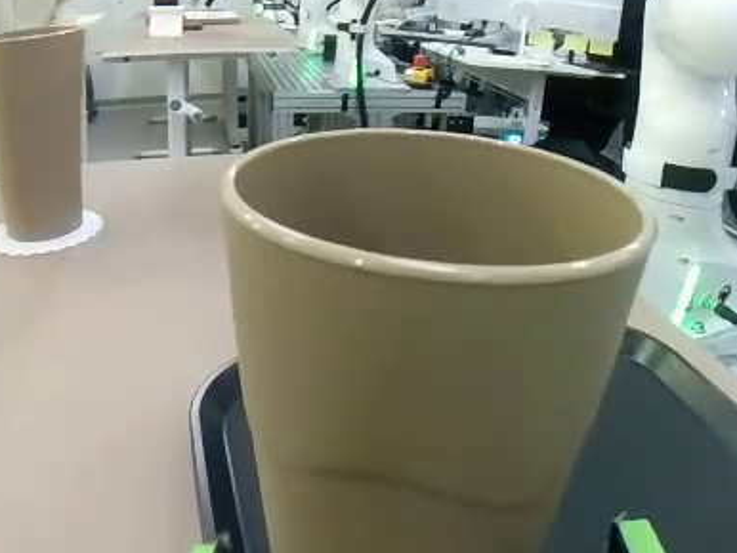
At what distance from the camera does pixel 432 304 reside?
0.100 meters

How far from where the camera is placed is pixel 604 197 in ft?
0.486

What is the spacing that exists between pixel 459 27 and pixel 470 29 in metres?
0.081

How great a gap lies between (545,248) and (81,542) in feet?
0.667

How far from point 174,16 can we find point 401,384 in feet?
6.992

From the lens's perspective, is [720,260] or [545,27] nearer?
[720,260]

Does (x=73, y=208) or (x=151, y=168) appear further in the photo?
(x=151, y=168)

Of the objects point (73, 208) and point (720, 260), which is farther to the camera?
point (720, 260)

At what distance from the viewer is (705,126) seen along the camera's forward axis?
61.7 cm

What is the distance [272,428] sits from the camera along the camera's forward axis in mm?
131

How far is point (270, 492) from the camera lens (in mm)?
145

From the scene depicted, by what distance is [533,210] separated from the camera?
0.549ft

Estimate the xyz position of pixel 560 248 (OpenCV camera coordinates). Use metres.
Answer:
(0.046, -0.007, 0.163)

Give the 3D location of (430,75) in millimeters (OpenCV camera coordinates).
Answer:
(189, -640, 2128)

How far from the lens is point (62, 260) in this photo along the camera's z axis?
0.464m

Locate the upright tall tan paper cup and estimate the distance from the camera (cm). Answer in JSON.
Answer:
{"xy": [432, 441], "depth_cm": 11.2}

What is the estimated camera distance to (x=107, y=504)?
0.259 metres
